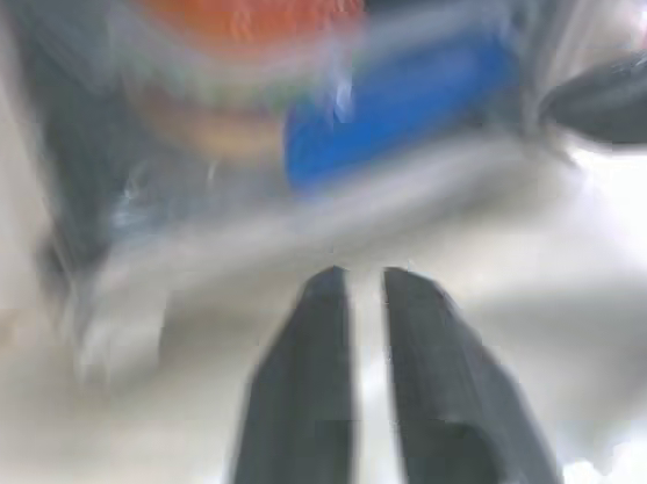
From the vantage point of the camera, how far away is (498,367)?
0.071 metres

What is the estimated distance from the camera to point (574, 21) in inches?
9.37

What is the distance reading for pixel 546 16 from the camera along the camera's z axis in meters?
0.249

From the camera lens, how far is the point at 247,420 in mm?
64

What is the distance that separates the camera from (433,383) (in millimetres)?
64

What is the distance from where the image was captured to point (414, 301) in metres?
0.080

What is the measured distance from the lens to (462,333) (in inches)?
2.89

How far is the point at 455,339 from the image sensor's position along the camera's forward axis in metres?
0.071

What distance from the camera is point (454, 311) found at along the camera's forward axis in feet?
0.259
